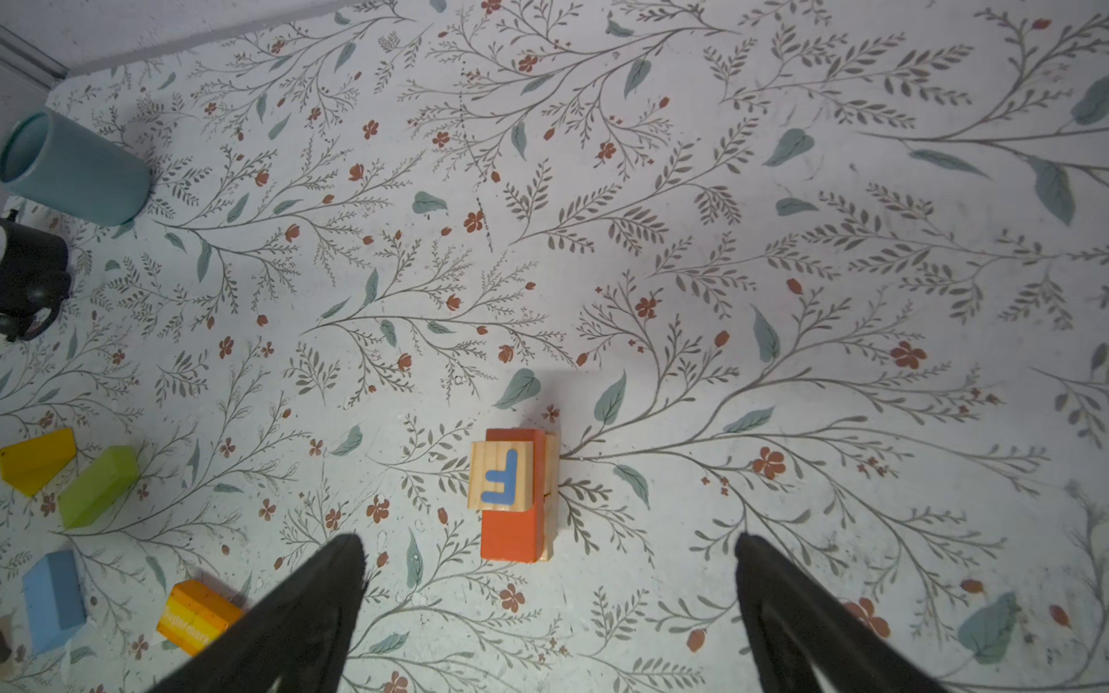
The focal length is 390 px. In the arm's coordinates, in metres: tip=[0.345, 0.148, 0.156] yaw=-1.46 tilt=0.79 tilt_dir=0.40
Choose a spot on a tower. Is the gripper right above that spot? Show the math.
Tower: pixel (516, 529)
Where the gripper would land: (613, 498)
Offset right in the picture ≈ -0.042 m
Offset up in the picture ≈ -0.009 m
Picture right, in the arm's axes = (cos(yaw), sin(yaw)) = (cos(-1.46), sin(-1.46)) = (0.111, -0.994)
Picture up, in the arm's axes = (-sin(yaw), cos(yaw)) = (0.994, 0.111)
Move = offset right × picture right + offset up × picture up = -0.042 × (0.111, -0.994) + (-0.009) × (0.994, 0.111) = (-0.014, 0.041) m
New position = tip + move = (0.345, 0.148) + (-0.014, 0.041) = (0.331, 0.189) m
Distance to move = √((-0.014)² + 0.041²) = 0.043 m
Lined up (within 0.02 m)? 0.043 ≥ 0.02, so no
